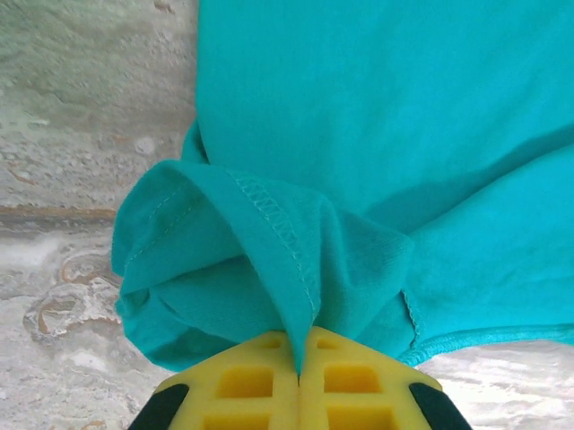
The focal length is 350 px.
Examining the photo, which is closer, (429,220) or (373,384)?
(373,384)

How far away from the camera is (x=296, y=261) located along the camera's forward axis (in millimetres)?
87

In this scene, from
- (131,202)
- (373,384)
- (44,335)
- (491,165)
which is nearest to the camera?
(373,384)

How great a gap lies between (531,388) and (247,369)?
23.7cm

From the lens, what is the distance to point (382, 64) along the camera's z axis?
218mm

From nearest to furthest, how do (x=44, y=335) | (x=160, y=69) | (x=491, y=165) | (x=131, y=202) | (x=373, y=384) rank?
(x=373, y=384)
(x=131, y=202)
(x=44, y=335)
(x=160, y=69)
(x=491, y=165)

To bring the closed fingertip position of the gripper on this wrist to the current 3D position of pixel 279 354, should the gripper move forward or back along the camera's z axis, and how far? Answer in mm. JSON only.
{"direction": "back", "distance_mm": 18}

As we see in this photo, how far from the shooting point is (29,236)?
0.177 meters

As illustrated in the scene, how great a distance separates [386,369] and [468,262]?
17.2 centimetres

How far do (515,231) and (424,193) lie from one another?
63mm

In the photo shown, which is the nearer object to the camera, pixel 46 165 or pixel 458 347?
pixel 46 165

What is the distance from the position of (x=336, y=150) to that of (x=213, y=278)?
11.9 cm

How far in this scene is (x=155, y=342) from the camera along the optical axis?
0.161 meters

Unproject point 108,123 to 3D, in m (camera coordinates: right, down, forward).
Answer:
(-0.099, -0.050, 0.189)

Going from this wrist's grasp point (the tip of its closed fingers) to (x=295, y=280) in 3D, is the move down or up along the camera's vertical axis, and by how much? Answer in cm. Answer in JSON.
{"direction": "up", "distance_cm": 2.0}

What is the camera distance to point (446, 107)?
0.224 metres

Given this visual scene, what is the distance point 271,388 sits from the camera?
7.0 centimetres

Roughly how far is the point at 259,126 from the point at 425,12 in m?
0.131

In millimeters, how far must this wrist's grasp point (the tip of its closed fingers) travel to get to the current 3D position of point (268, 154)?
133

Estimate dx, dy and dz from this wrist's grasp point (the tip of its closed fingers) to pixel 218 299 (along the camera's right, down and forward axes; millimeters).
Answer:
(-27, -6, 29)

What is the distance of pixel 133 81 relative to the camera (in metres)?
0.193

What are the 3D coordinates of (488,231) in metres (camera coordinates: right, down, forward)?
(0.122, 0.010, 0.216)

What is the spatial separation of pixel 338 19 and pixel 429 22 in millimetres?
61

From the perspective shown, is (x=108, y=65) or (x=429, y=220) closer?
(x=108, y=65)

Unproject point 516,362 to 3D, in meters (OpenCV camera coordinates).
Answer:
(0.144, 0.094, 0.223)

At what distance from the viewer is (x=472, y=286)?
8.38 inches

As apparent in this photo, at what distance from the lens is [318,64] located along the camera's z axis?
21.3 cm
